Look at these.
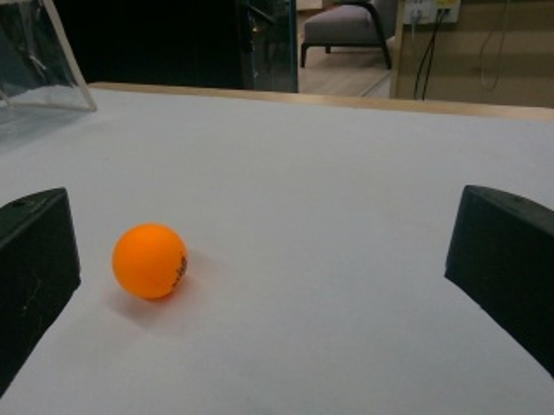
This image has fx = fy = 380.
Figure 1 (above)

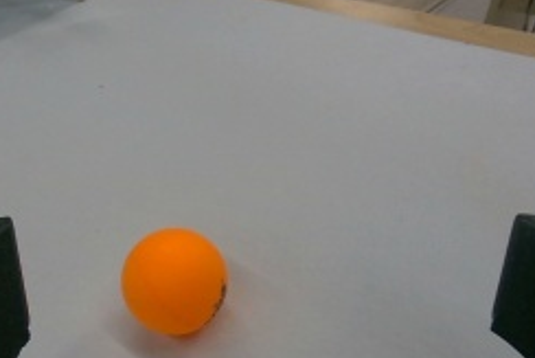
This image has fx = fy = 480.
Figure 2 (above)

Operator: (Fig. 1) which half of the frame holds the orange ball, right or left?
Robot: left
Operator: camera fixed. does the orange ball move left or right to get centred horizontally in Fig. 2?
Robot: right
